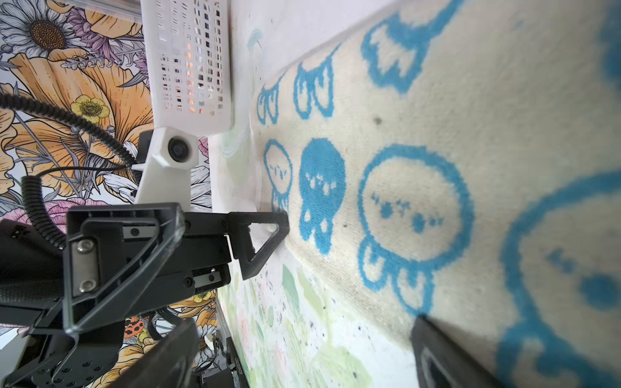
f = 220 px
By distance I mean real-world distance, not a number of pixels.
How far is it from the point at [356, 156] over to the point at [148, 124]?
about 0.666m
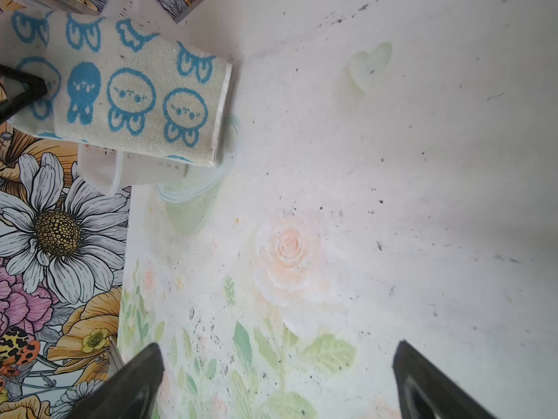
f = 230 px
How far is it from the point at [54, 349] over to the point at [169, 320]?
about 0.420m
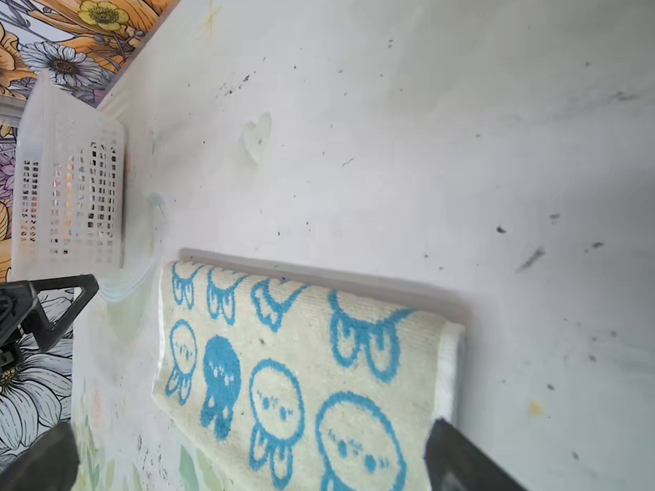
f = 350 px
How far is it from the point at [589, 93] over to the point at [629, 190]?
about 0.033m
